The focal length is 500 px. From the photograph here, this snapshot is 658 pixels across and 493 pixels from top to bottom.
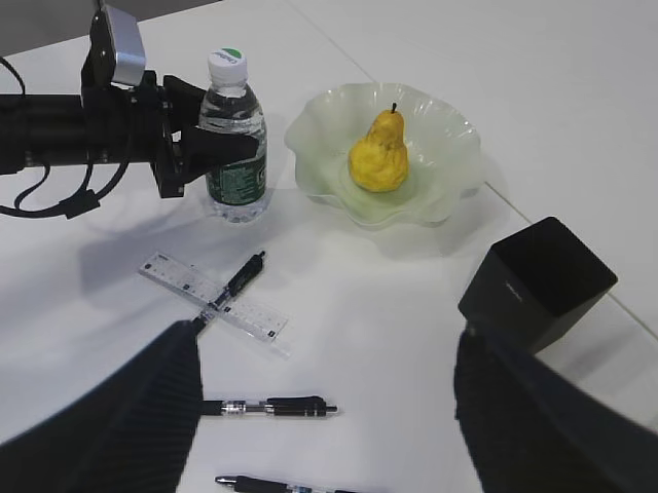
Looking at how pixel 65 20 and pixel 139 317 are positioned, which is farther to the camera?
pixel 65 20

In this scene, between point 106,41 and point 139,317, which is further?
point 139,317

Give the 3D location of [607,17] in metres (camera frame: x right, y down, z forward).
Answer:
(0.463, -0.351, 0.852)

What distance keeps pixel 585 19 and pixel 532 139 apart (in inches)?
13.50

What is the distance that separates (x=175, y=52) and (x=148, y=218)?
303 mm

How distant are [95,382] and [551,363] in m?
0.400

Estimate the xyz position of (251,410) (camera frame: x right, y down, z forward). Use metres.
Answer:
(-0.065, 0.150, 0.412)

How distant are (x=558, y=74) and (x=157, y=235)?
1.989ft

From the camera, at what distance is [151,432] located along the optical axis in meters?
0.089

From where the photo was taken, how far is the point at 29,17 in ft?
3.389

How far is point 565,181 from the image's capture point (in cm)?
61.0

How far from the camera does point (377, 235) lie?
1.776 ft

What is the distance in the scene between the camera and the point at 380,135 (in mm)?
531

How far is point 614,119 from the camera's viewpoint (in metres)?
0.687

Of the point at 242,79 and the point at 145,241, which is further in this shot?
the point at 145,241

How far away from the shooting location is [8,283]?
0.479 meters

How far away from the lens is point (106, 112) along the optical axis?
38.6 cm
